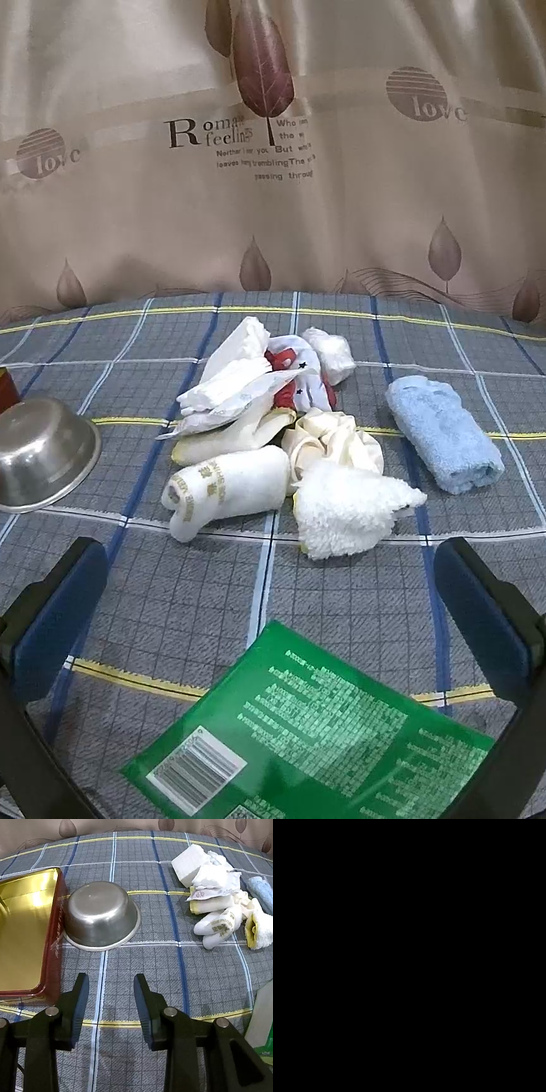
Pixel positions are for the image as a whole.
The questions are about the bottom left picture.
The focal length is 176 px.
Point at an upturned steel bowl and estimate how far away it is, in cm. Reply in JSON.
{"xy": [102, 916], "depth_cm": 23.3}
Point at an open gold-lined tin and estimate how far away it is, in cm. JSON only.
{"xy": [4, 933], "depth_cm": 28.1}
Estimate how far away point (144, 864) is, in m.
0.37
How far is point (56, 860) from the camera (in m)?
0.41
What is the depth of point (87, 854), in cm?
41.5
